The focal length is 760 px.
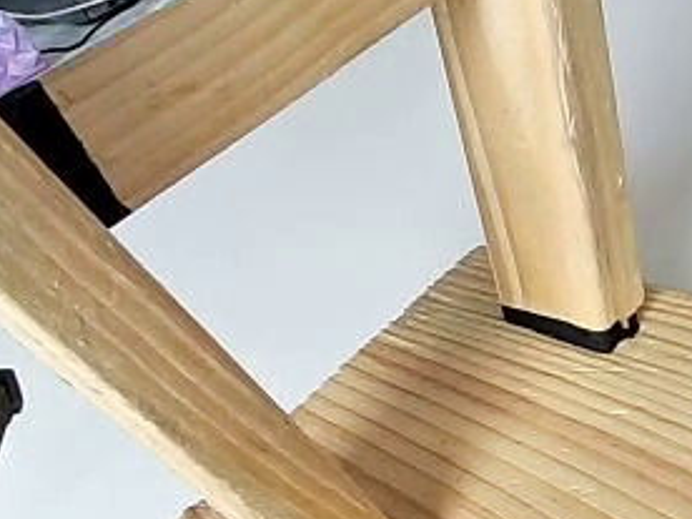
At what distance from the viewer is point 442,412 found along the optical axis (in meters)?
0.199

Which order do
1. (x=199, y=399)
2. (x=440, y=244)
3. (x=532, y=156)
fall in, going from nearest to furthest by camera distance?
1. (x=199, y=399)
2. (x=532, y=156)
3. (x=440, y=244)

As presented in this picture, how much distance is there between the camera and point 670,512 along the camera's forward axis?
0.513 ft

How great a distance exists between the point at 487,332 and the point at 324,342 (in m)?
0.080

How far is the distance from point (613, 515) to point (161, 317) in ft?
0.348

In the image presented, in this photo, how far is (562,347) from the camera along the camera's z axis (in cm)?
20.5

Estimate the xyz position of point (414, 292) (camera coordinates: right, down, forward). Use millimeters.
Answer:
(27, 13, 291)

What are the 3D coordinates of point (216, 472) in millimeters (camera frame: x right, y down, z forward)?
(-22, 37, 128)

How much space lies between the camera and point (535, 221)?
0.194m

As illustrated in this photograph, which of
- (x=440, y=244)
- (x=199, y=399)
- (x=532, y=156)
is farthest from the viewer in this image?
(x=440, y=244)

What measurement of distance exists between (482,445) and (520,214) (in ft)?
0.195

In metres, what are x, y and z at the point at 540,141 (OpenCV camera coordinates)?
(0.045, -0.027, 0.181)

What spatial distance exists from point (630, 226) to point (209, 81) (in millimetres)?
112

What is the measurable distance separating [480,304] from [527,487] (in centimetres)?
7.0

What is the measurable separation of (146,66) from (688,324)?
0.148 m

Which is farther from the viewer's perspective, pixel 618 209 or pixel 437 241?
pixel 437 241

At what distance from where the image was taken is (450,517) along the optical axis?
172 millimetres

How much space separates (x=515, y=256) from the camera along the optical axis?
20.6cm

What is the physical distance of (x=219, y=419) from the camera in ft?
0.418

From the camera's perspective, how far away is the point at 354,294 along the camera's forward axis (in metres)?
0.301

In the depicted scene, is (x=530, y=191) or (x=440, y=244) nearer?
(x=530, y=191)

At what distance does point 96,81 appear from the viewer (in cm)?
12.4
